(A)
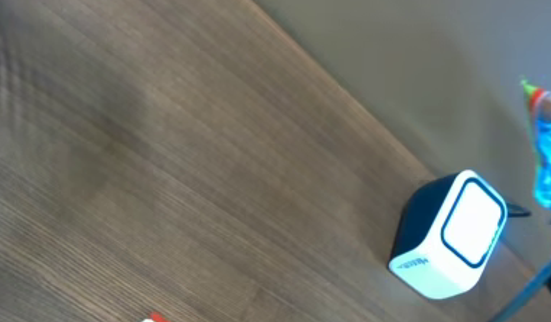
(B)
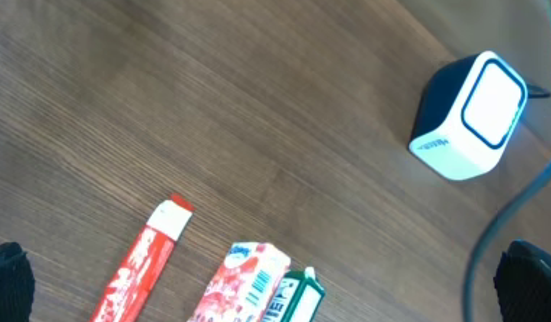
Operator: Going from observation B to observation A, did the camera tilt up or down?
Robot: up
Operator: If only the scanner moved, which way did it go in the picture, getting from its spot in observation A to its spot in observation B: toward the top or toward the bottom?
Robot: toward the top
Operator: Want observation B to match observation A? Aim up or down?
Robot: up
